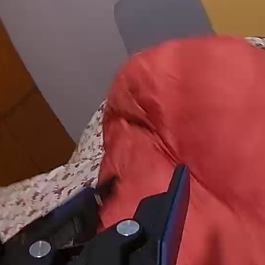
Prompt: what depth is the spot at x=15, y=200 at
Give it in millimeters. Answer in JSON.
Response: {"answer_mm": 805}

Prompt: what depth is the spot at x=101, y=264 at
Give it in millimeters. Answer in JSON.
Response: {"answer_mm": 73}

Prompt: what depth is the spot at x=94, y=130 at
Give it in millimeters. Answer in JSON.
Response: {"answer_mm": 949}

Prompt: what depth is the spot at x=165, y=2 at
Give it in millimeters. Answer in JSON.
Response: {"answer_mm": 1082}

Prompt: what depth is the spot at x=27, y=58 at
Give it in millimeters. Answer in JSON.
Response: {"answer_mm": 1925}

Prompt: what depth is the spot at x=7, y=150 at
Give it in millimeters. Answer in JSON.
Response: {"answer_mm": 1699}

